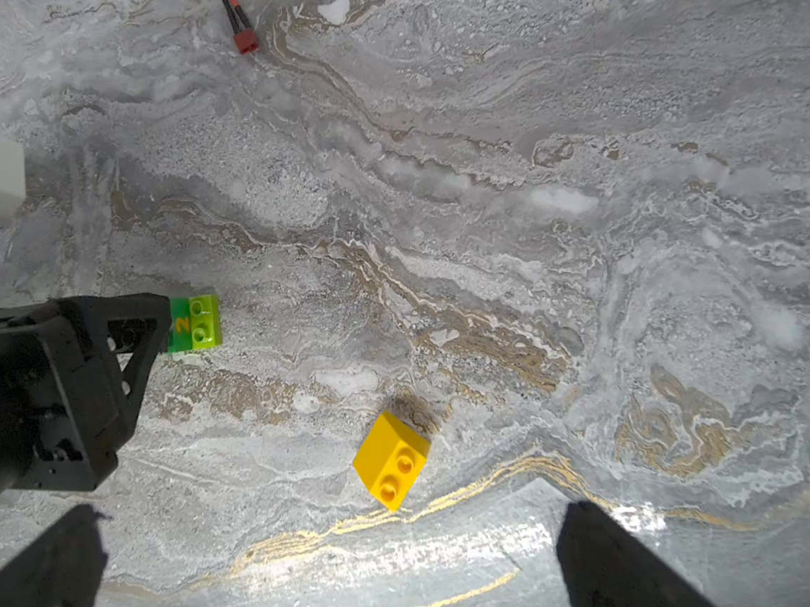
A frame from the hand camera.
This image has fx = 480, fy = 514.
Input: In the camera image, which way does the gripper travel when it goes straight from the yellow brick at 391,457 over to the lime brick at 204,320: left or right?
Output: left
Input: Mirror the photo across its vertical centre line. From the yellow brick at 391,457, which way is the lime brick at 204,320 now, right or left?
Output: right
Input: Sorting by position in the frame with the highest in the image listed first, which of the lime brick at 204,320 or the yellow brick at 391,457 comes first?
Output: the lime brick
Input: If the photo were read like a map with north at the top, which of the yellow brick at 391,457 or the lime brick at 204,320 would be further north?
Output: the lime brick
